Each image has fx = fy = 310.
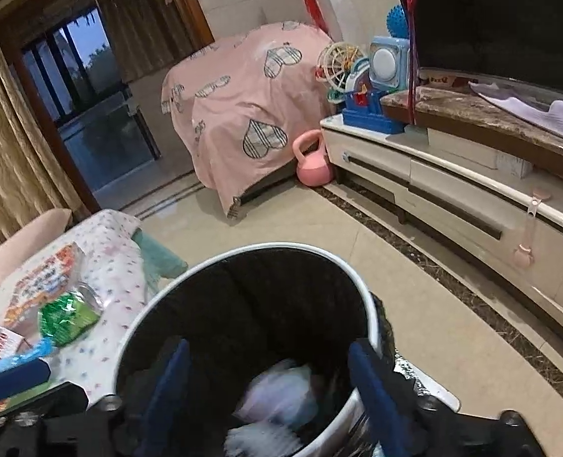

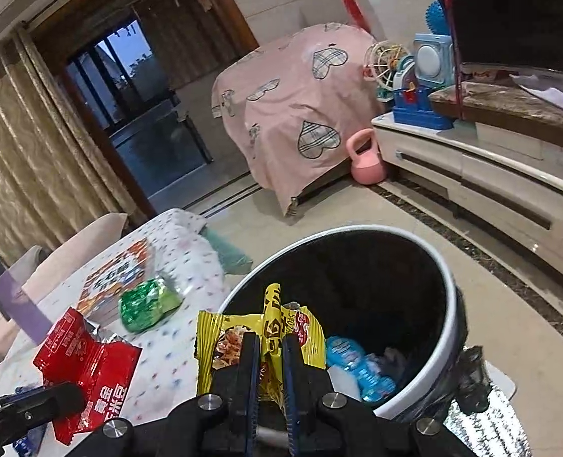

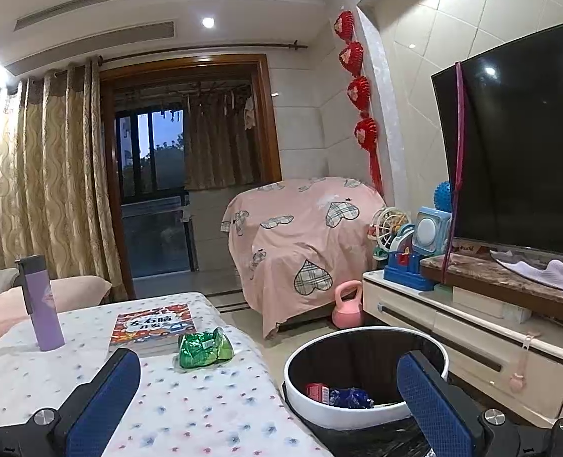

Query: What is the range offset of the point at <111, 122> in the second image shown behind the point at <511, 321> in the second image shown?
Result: 8.8 feet
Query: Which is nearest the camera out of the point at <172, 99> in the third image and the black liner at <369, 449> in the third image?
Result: the black liner at <369, 449> in the third image
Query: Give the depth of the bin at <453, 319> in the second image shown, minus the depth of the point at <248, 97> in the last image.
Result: -9.7 feet
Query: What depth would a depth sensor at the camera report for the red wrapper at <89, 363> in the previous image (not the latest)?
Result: 0.5 feet
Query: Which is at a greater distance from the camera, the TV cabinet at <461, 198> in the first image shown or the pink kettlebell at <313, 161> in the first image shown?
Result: the pink kettlebell
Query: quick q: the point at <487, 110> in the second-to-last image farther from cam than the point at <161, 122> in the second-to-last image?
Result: no
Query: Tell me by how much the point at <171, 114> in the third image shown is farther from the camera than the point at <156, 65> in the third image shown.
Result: 4.4 feet
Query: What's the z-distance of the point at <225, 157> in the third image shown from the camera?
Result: 12.6 feet
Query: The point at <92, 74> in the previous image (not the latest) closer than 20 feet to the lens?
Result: yes
